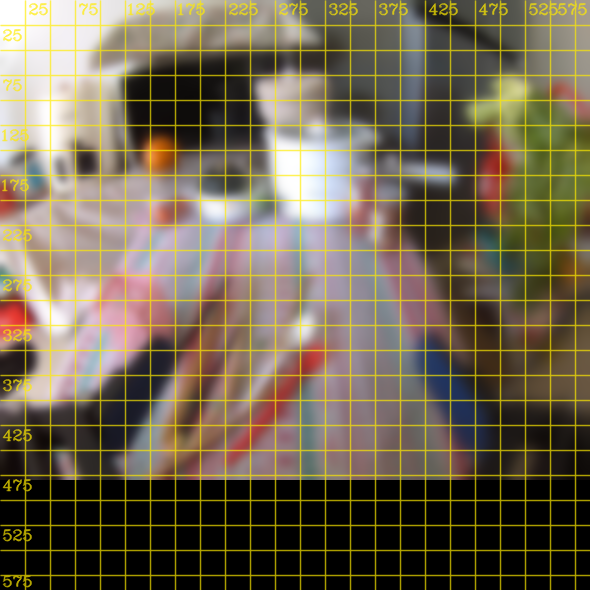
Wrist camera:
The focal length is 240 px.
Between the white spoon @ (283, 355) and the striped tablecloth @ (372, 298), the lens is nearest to the white spoon.
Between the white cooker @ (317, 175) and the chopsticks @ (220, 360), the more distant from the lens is the white cooker.
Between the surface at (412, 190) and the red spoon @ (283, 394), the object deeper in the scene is the surface at (412, 190).
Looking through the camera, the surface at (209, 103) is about 26.4 in away.
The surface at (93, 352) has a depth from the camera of 13.0 in.
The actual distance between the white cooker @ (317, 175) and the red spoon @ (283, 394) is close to 15.3 in.
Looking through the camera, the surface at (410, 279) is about 18.0 in away.
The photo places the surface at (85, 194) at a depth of 24.5 in.
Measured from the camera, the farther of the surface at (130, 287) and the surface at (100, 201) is the surface at (100, 201).
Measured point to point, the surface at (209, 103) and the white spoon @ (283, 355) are 25.4 in apart.
